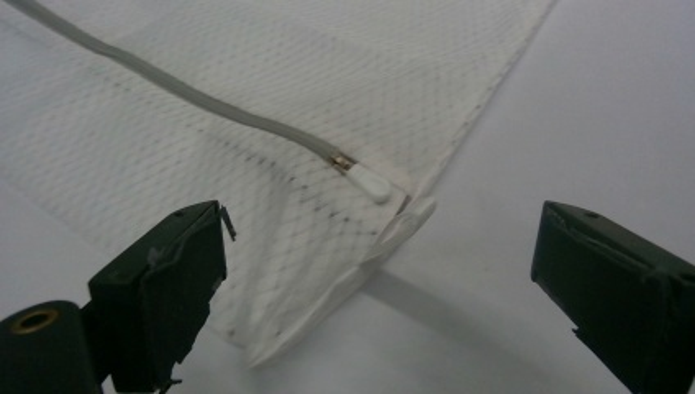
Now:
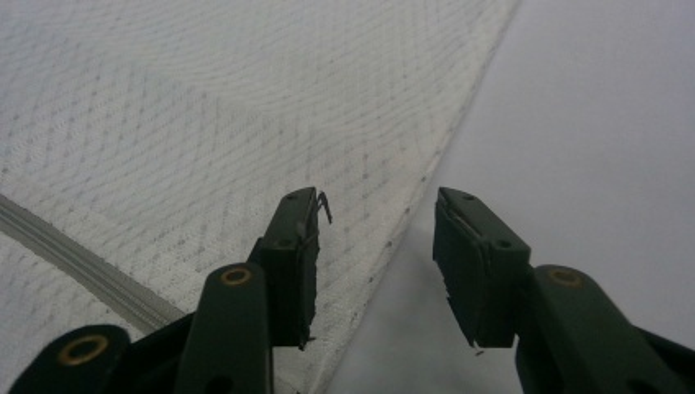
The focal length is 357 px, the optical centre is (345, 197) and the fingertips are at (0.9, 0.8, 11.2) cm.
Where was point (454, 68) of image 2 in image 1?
[512, 27]
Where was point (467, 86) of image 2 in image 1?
[522, 39]
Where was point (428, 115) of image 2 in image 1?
[493, 53]
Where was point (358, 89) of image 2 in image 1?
[440, 40]
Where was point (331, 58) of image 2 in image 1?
[420, 22]
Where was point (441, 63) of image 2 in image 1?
[502, 24]
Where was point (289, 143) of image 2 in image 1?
[394, 66]
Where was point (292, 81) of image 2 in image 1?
[392, 35]
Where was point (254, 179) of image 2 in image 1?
[368, 85]
